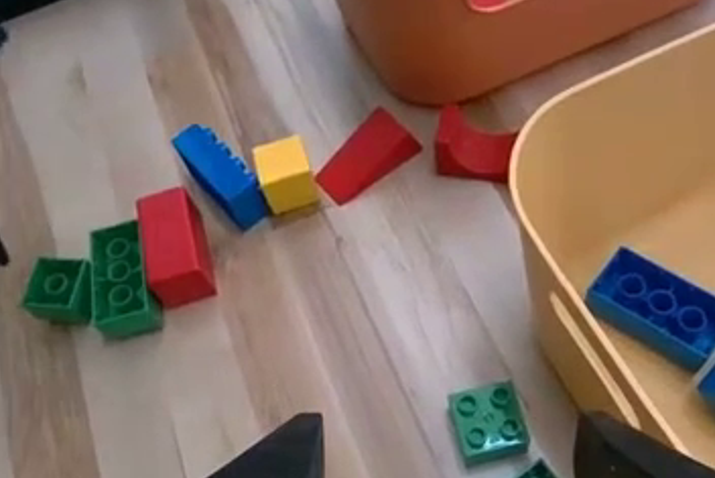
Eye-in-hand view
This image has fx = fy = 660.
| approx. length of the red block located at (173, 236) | 6.6cm |
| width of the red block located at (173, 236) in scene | 3.5cm |
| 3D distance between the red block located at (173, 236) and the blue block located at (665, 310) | 26.4cm |
